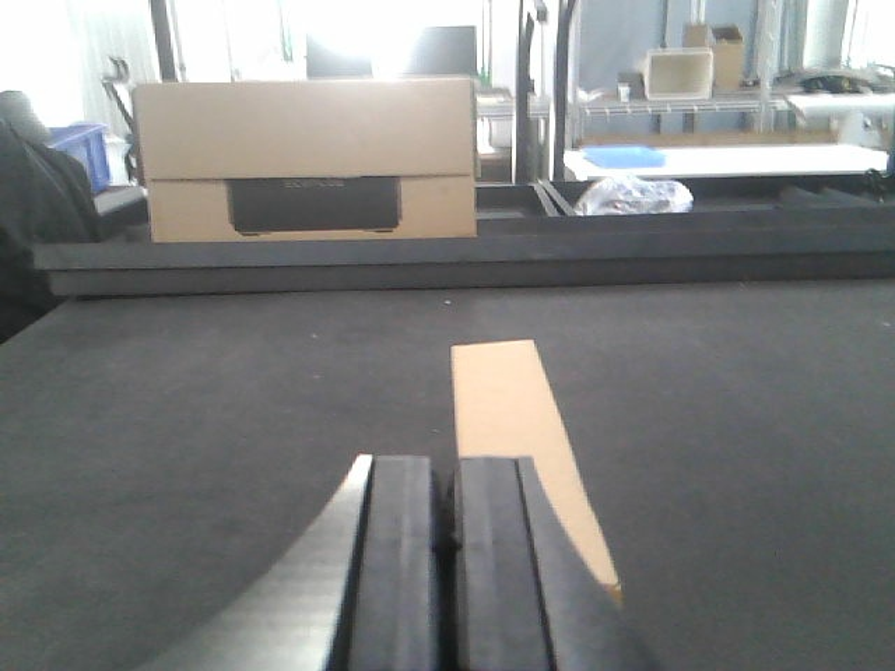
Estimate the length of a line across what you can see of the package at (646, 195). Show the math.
Real size ≈ 26.3 cm
Opposite edges: (582, 195), (691, 195)
Size in the image = 691 - 582 = 109 px
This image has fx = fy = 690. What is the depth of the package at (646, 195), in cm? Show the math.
Distance from the camera = focal length · real size / size in the image = 690 · 26.3 / 109 = 166.5 cm
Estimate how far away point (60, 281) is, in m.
1.023
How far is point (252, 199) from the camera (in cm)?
100.3
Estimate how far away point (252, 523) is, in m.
0.523
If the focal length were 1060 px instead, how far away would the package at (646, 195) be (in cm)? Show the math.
Distance from the camera = focal length · real size / size in the image = 1060 · 26.3 / 109 = 255.8 cm
